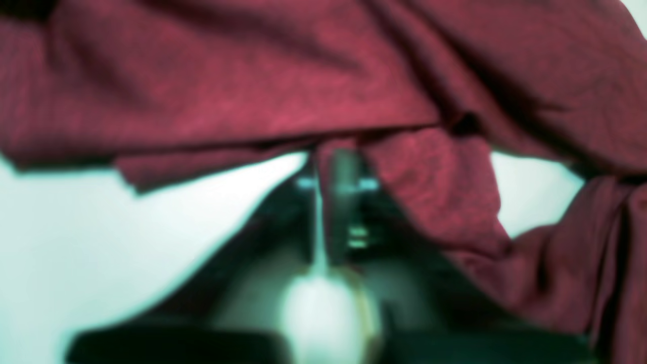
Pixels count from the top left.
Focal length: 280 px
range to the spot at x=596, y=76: 12.6 cm
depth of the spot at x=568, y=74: 12.4 cm
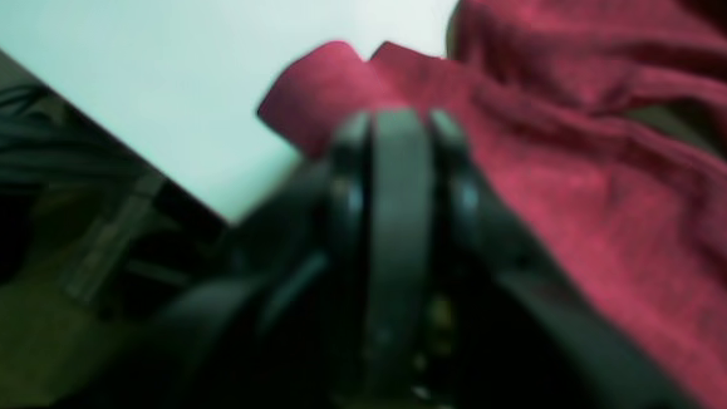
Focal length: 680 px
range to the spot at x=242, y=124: 21.2 cm
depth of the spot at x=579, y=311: 7.7 cm
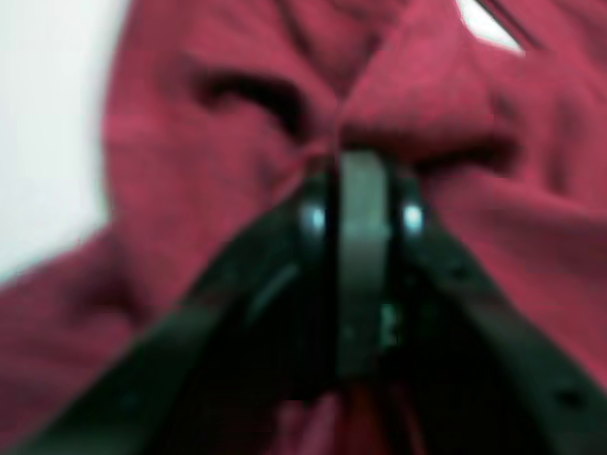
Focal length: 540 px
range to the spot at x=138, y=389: 6.4 cm
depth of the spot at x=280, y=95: 14.3 cm
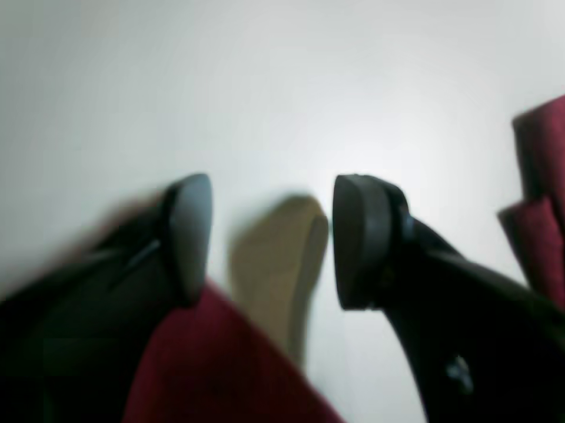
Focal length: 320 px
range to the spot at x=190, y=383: 11.0 cm
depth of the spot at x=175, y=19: 12.0 cm
